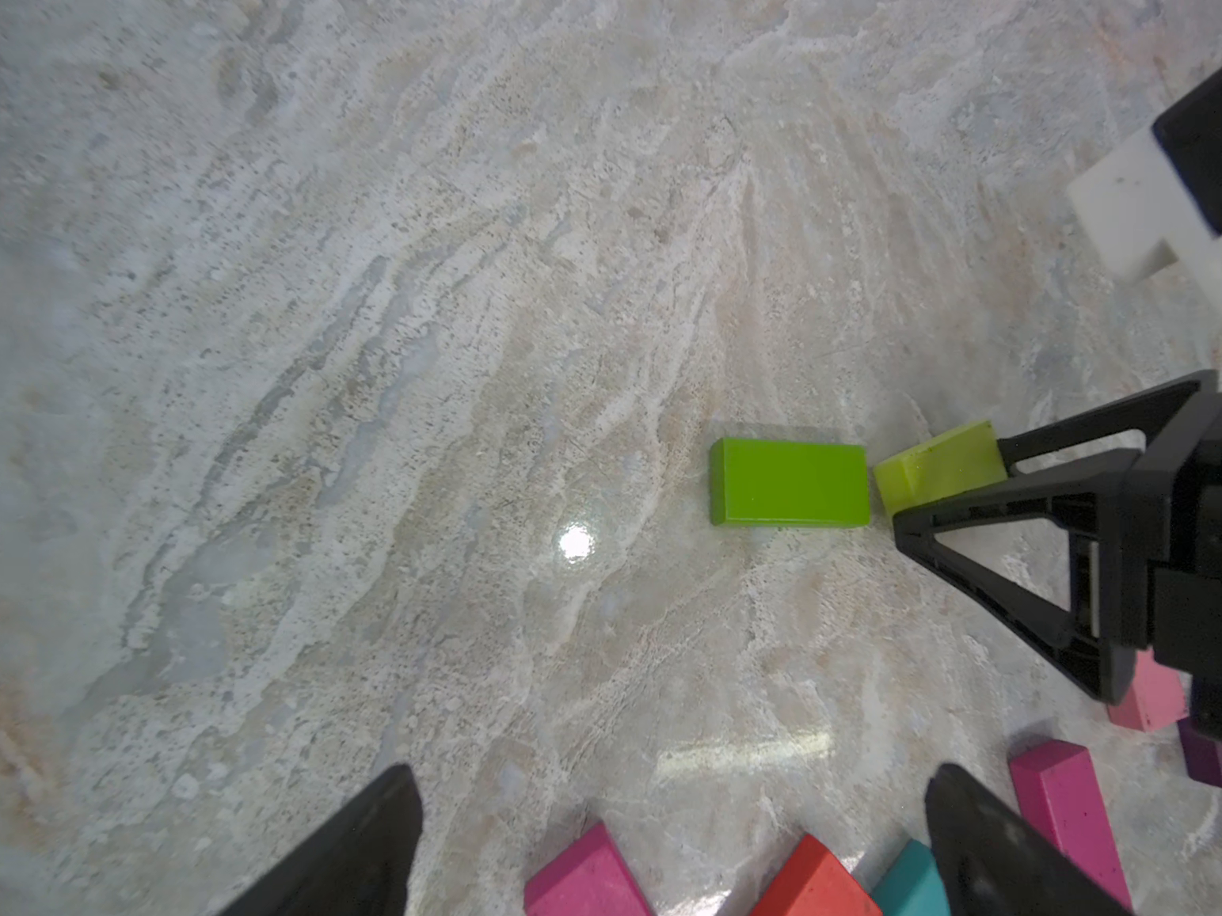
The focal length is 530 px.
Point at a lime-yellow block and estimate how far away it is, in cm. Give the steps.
Position in the image: (939, 469)
Endpoints: (878, 487), (998, 448)
Size in pixels = √((998 − 878)² + (487 − 448)²) = 126 px
True size ≈ 5.2 cm
Depth = focal length × true size ÷ size in pixels = 530 × 5.2 ÷ 126 = 21.9 cm
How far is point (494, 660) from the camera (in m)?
0.17
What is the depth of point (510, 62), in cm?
21.0
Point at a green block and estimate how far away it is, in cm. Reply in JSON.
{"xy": [789, 480], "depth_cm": 19.7}
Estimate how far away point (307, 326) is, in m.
0.17
